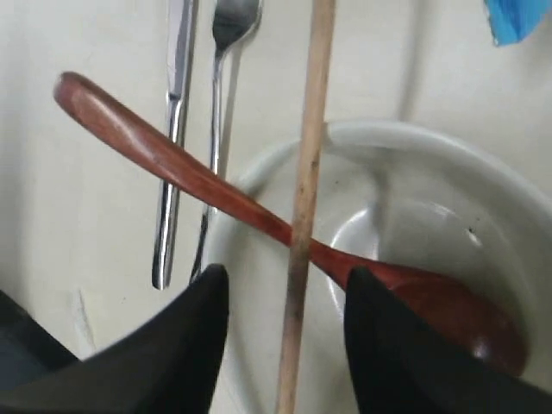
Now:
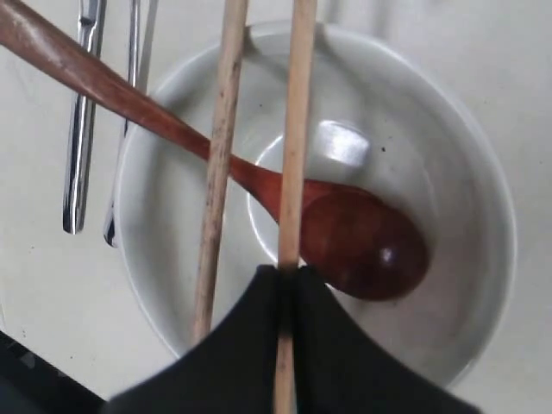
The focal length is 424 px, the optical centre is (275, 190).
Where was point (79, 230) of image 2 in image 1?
[166, 286]
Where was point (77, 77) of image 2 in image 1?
[168, 171]
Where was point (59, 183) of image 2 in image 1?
[148, 241]
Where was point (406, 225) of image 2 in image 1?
[499, 315]
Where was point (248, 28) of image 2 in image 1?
[326, 124]
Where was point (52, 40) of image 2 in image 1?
[148, 140]
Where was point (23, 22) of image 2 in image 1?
[122, 126]
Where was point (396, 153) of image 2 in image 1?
[484, 232]
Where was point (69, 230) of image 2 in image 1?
[157, 286]
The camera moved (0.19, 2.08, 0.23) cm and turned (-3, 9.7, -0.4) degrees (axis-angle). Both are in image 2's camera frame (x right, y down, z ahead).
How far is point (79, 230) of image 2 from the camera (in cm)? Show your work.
Same point in image 1: (166, 286)
Lens distortion: small
Corrected for the turn = (166, 286) rotated by (3, -9.7, 0.4) degrees = (86, 267)
Disparity in y = 267 - 230 = 37 px
Pixels from centre = 267 - 190 = 77 px
Depth = (focal length * move down - pixels from centre * move ahead) / disparity = (424 * 2.08 - 77 * 0.23) / 37 = (881.92 - 17.71) / 37 = 864.21 / 37 = 23.4 cm
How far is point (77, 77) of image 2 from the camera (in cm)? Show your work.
Same point in image 1: (168, 171)
Lens distortion: small
Corrected for the turn = (168, 171) rotated by (3, -9.7, 0.4) degrees = (87, 146)
Disparity in y = 146 - 77 = 69 px
Pixels from centre = 146 - 190 = -44 px
Depth = (focal length * move down - pixels from centre * move ahead) / disparity = (424 * 2.08 - (-44) * 0.23) / 69 = (881.92 - (-10.12)) / 69 = 892.04 / 69 = 12.9 cm
